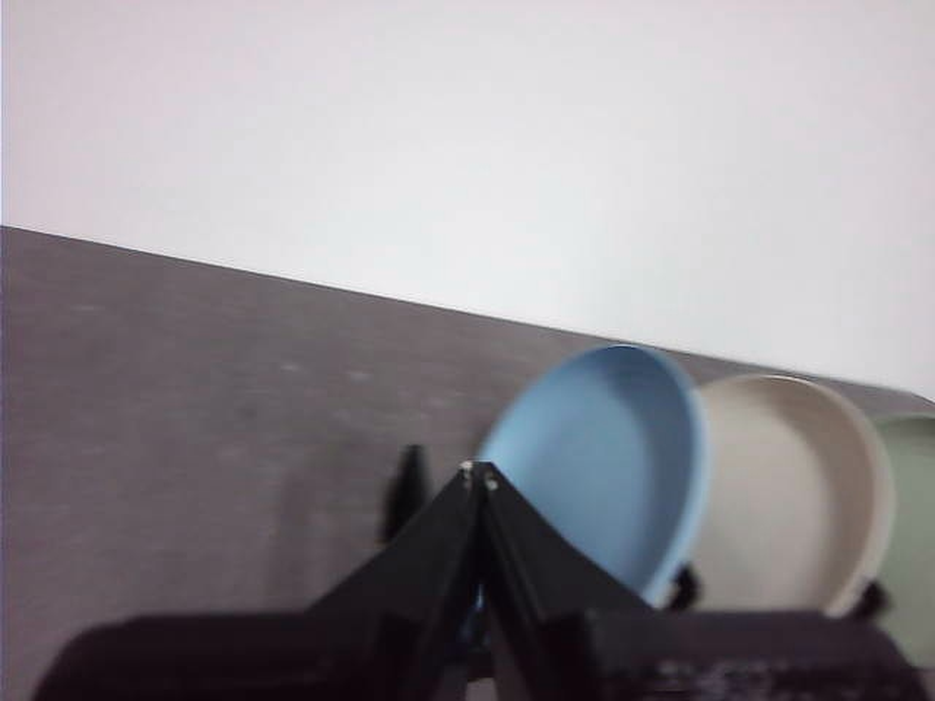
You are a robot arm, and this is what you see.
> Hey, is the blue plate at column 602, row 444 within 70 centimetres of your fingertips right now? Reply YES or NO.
YES.
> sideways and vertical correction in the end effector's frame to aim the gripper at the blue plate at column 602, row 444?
Right: 8.3 centimetres, then down: 14.2 centimetres.
